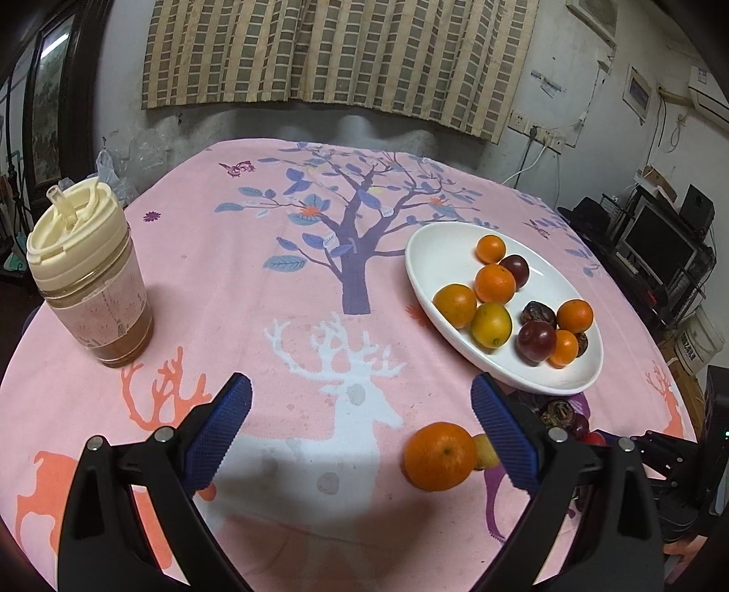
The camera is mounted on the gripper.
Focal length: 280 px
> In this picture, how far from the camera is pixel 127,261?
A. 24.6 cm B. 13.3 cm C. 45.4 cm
B.
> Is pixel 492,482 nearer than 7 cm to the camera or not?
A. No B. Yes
A.
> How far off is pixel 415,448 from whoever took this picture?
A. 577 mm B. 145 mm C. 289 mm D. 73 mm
B.
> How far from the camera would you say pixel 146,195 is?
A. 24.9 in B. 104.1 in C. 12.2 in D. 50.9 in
C.
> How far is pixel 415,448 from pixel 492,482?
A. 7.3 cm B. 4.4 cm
A.
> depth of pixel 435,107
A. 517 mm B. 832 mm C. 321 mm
B.
